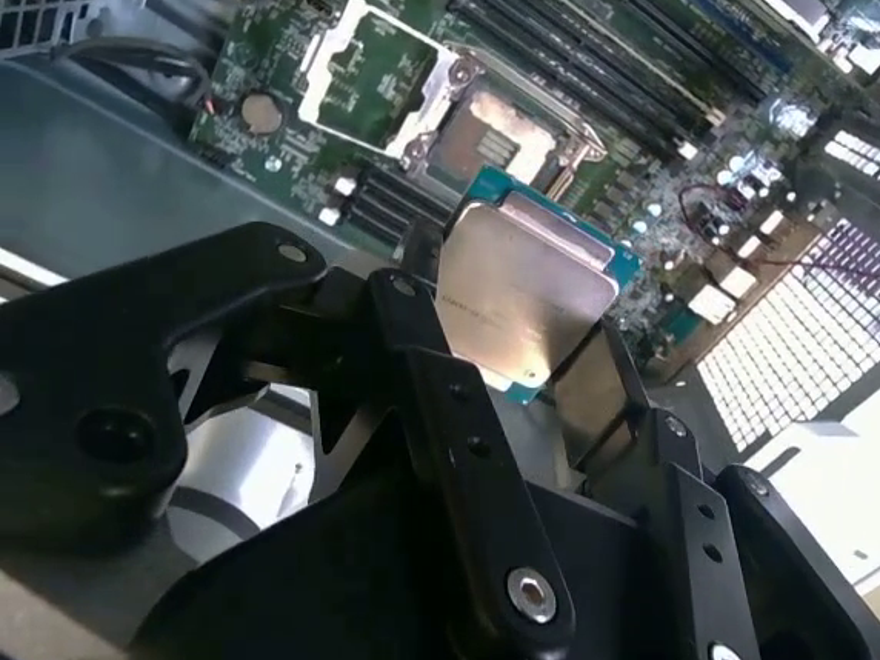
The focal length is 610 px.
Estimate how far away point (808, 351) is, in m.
0.286
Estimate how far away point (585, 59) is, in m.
0.304
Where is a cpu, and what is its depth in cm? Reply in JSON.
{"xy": [522, 297], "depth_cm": 14.4}
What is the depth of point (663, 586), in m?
0.078
